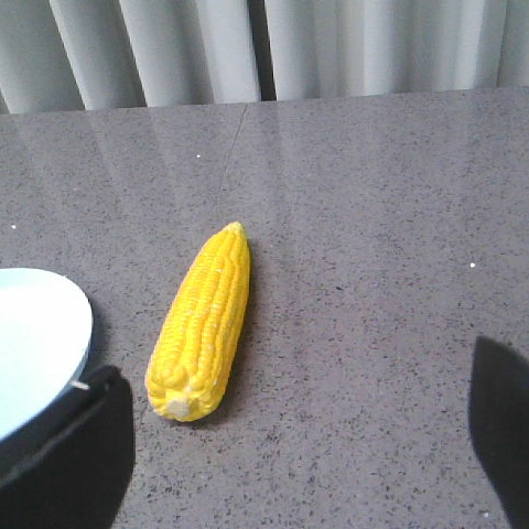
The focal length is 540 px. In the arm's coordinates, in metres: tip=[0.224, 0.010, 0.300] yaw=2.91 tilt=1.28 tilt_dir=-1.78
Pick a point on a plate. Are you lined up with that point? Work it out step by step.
Plate: pixel (17, 322)
Where the gripper would land if lowered vertically: below the picture
Offset right in the picture ~ -0.236 m
Offset up in the picture ~ 0.225 m
Picture right, in the arm's axes = (cos(yaw), sin(yaw)) = (cos(2.91), sin(2.91)) = (-0.973, 0.230)
Picture up, in the arm's axes = (-sin(yaw), cos(yaw)) = (-0.230, -0.973)
Move = offset right * picture right + offset up * picture up = -0.236 * (-0.973, 0.230) + 0.225 * (-0.230, -0.973) = (0.178, -0.273) m
Goal = tip + move = (0.224, 0.010) + (0.178, -0.273) = (0.402, -0.263) m
Distance to move = sqrt(0.178**2 + (-0.273)**2) = 0.326 m
Lined up (within 0.02 m)? 0.326 >= 0.02, so no
